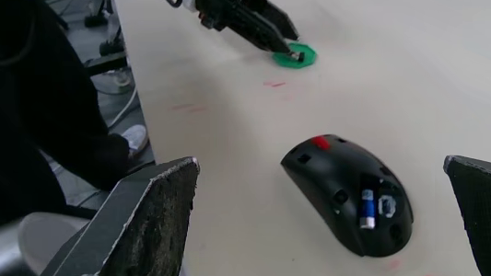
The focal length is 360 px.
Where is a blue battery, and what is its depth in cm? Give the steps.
Pixel: (368, 202)
Edge pixels: (367, 189), (367, 228)
Apparent size = 228 - 189 = 39 px
Physical size ≈ 2.5 cm
Depth = focal length · physical size / apparent size = 360 · 2.5 / 39 = 23.1 cm
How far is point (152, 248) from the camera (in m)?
0.071
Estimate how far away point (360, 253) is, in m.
0.220
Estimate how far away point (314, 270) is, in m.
0.234
